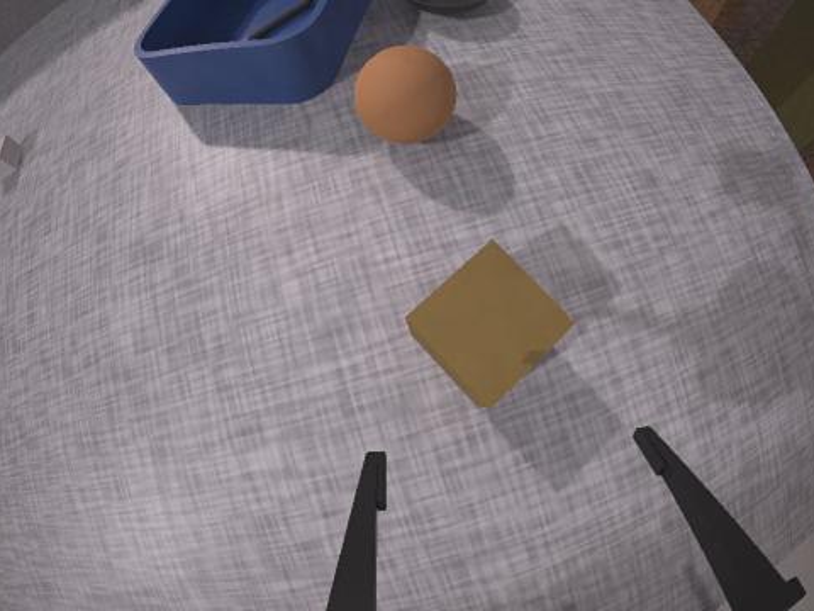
(1) Determine whether the bin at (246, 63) is positioned to the right of the gripper in the frame. True or false?
Solution: false
(2) Determine whether the ball is positioned to the right of the gripper in the frame. True or false?
Solution: false
(3) Determine whether the pen is positioned to the right of the gripper in the frame. True or false?
Solution: false
(4) Determine whether the point at (652, 360) is positioned to the right of the gripper in the frame. True or false?
Solution: true
(5) Determine whether the point at (105, 569) is positioned to the right of the gripper in the frame. True or false?
Solution: false
(6) What's the distance from the claw tips to the cube at (487, 325)? Answer in a sentence.
Solution: The cube at (487, 325) sits 7.0 cm from the gripper's fingertips.
(7) In the image, to point at the ball, up or down for the end effector? Answer in a sentence.
Solution: In my own camera frame, to point at the ball I have to go up.
